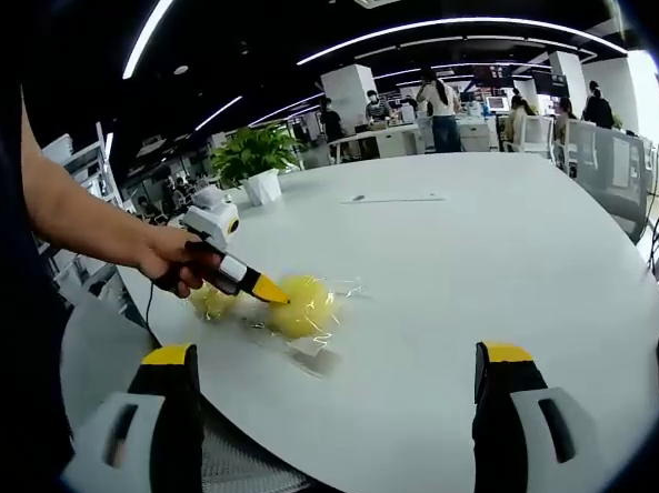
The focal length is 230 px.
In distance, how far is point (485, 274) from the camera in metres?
0.27

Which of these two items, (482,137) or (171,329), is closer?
(171,329)

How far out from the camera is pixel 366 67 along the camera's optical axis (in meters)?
4.17

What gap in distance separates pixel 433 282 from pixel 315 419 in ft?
0.73

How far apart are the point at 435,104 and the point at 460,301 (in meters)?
2.64

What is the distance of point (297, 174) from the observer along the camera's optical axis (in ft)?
4.76

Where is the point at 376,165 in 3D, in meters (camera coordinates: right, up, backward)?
(0.219, 0.383, -1.052)

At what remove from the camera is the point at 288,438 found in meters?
0.16

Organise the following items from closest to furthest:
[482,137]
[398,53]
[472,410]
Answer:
[472,410] → [482,137] → [398,53]

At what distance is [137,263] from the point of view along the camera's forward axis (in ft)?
0.71

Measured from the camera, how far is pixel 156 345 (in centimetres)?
31.3

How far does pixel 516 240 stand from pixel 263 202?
86.8cm

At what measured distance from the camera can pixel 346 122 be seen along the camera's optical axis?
4733 mm

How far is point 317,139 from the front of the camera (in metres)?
5.32

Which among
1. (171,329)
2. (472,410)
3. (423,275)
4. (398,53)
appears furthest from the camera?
(398,53)

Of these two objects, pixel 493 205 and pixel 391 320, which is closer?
pixel 391 320

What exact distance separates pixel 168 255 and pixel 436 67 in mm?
6479

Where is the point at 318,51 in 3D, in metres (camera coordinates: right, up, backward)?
(-0.224, 3.355, -2.999)

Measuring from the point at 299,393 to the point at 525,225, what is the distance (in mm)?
455

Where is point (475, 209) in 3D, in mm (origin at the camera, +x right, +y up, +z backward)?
(315, 81, -435)

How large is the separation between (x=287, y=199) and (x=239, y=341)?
71.2 cm

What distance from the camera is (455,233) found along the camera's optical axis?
1.237 ft

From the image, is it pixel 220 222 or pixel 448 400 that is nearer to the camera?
pixel 448 400
